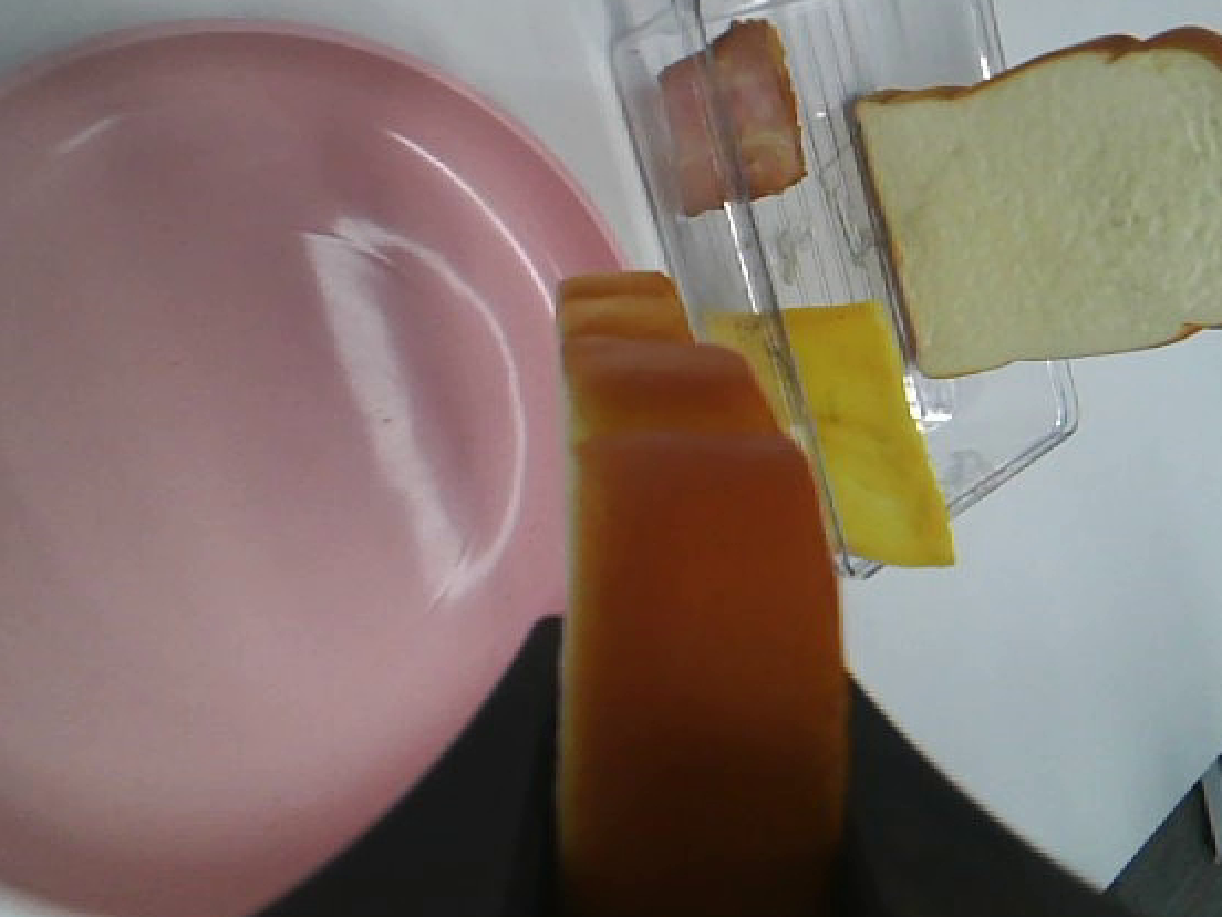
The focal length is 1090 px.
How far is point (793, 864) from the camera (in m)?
0.075
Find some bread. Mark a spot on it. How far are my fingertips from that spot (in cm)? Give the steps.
Where the fingertips would meet: pixel (666, 692), depth: about 12.1 cm
Bread: pixel (1096, 200), depth: about 36.1 cm
Ahead = object depth - fingertip depth = 36.1 - 12.1 = 24.0 cm
Right of the fingertips: about 14.1 cm
Down from the fingertips: about -9.9 cm
Straight-line distance = sqrt(ahead^2 + right^2 + down^2) = sqrt(24.0^2 + 14.1^2 + (-9.9)^2) = 29.5 cm
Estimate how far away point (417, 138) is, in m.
0.291
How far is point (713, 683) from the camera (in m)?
0.074
